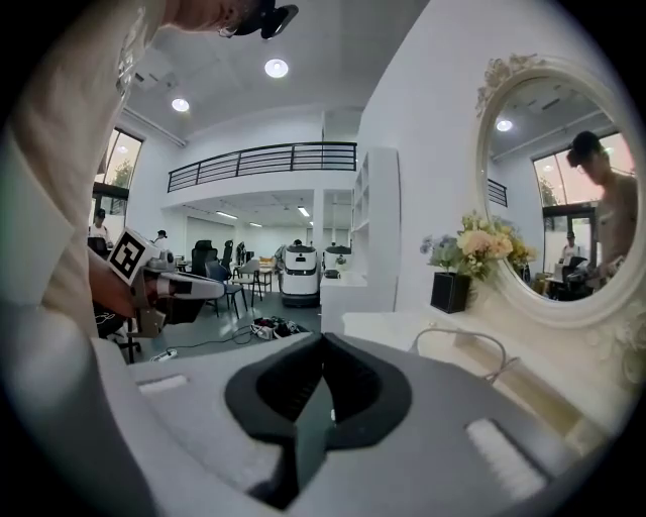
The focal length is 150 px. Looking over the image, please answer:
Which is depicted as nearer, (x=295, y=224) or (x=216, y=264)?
(x=216, y=264)

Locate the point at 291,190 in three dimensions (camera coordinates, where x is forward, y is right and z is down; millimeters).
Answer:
(3347, -767, -1540)

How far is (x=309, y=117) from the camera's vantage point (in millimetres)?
3371

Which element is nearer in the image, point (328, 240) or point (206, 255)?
point (206, 255)

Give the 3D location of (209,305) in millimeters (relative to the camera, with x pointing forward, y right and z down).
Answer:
(2377, -2138, 918)

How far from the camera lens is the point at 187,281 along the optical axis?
0.18m

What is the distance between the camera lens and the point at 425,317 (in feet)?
1.63

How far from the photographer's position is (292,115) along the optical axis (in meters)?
3.37

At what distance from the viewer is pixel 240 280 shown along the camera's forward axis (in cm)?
281.7

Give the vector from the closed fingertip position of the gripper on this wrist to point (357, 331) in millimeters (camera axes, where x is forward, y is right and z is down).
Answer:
(393, 126, 214)

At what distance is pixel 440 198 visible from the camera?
633 millimetres

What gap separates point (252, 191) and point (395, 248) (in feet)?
11.77

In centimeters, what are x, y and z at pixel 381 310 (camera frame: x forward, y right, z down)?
(119.2, 47.7, 45.4)

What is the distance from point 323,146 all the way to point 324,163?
1.649 ft

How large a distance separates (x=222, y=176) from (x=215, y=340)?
13.292ft

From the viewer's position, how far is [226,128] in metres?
3.41

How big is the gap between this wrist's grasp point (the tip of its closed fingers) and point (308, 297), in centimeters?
268.7

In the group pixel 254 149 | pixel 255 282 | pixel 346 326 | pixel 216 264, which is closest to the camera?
pixel 346 326

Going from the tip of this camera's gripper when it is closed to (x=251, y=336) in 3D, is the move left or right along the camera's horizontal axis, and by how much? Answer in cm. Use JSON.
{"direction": "left", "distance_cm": 88.8}

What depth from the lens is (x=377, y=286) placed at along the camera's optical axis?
1179 mm

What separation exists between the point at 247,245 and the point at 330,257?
3.63 metres

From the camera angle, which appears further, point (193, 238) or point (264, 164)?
point (193, 238)

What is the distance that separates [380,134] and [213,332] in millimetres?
3296

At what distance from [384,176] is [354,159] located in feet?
9.26

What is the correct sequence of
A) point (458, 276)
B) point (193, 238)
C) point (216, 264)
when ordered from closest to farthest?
point (458, 276)
point (216, 264)
point (193, 238)

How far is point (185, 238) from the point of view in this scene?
14.117 feet

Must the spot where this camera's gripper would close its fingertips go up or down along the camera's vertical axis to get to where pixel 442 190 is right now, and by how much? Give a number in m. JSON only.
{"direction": "up", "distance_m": 0.382}
